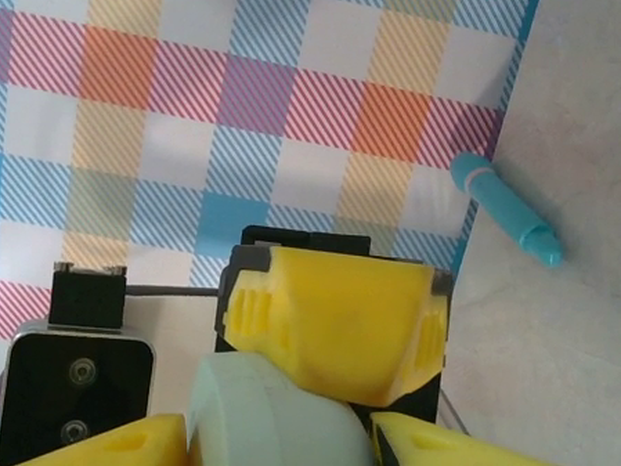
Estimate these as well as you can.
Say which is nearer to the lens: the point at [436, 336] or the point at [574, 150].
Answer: the point at [436, 336]
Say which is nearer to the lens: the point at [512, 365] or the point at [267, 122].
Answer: the point at [512, 365]
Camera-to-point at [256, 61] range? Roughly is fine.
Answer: 669 mm
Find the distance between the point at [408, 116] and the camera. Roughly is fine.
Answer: 704 mm
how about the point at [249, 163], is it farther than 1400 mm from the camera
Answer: no
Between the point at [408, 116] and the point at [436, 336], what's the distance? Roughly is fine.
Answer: 625 mm
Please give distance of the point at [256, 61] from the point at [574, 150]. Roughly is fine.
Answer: 371 mm
